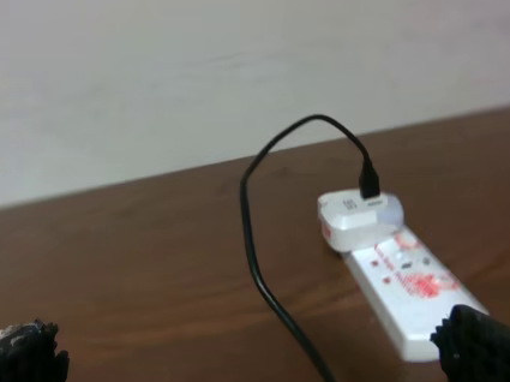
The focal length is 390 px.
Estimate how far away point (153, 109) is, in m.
0.561
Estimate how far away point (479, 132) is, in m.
0.542
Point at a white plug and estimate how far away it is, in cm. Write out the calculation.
Location: (361, 221)
Opposite edges: (322, 225), (402, 209)
Span in pixels = sqrt((402 - 322)^2 + (225 - 209)^2) = 82 px
True span ≈ 6.8 cm
Distance from the camera = focal length * true span / span in pixels = 390 * 6.8 / 82 = 32.3 cm
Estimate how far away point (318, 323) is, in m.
0.305
